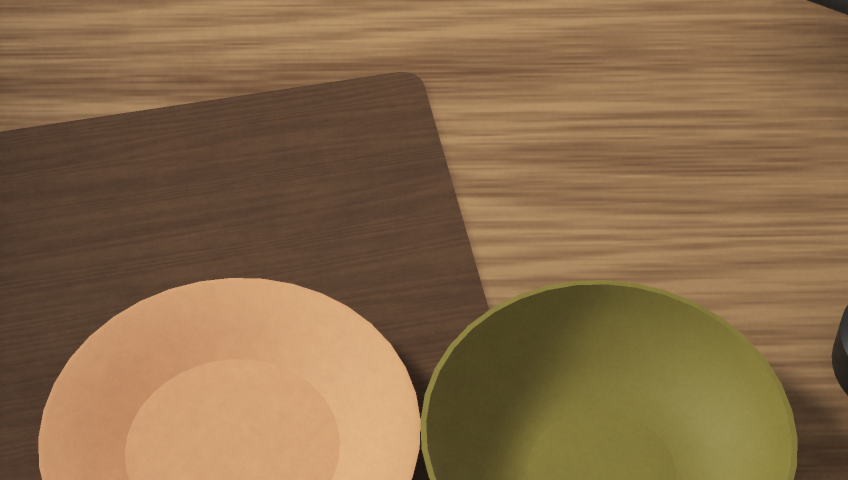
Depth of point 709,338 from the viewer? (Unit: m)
1.025 m
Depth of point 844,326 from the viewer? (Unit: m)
1.036 m
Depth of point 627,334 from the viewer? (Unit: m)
1.042 m
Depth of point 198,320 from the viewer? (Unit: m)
1.058 m
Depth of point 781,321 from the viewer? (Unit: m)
1.078 m
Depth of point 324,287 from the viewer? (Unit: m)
1.090 m
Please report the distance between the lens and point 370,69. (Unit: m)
1.200 m
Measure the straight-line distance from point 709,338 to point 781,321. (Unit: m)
0.073 m
